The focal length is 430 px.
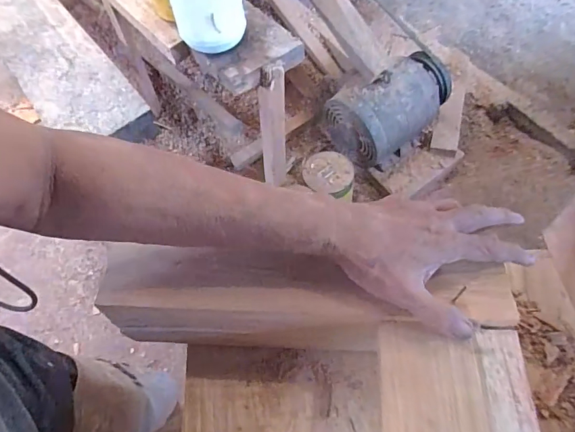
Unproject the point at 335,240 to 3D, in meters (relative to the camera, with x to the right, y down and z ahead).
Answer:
(0.038, 0.019, 0.334)

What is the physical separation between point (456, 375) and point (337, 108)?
3.531ft

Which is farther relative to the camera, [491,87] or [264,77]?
[491,87]

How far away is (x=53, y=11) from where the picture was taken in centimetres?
141.6

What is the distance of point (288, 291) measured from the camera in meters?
0.371

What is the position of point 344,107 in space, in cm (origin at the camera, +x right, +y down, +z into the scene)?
(17.1, -32.4, 127.2)

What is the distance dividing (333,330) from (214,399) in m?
0.143

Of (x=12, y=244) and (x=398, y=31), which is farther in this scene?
(x=398, y=31)

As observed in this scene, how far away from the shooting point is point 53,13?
1.411 m

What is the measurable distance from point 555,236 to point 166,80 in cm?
151.2

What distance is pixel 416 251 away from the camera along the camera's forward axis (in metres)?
0.337

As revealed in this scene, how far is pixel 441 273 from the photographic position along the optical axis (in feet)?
1.216

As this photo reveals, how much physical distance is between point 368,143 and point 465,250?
3.331 ft

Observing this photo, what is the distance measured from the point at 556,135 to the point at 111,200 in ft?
5.115

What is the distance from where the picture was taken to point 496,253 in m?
0.360

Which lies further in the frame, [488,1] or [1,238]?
[488,1]

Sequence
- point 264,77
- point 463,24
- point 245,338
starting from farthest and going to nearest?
point 463,24, point 264,77, point 245,338

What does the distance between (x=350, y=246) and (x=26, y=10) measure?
167.5cm

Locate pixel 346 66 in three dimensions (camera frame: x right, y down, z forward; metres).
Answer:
(0.198, -0.507, 1.440)

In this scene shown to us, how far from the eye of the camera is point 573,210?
441 mm

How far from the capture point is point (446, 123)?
145.0 cm

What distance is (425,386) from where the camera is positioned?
1.066 ft

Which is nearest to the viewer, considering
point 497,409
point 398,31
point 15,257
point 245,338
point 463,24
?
point 497,409
